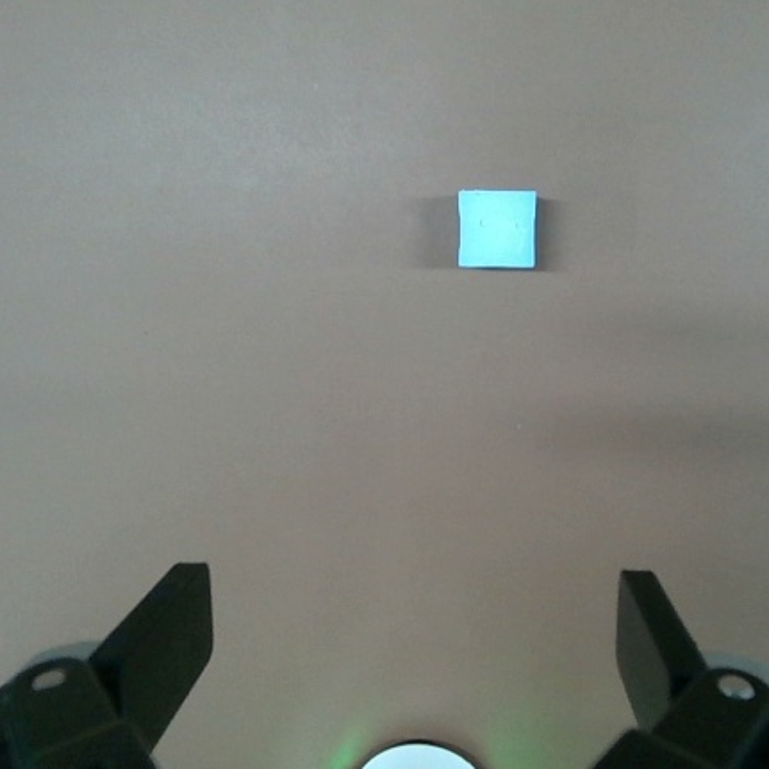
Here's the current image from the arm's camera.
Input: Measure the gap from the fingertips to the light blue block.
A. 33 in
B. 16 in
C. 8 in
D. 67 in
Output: B
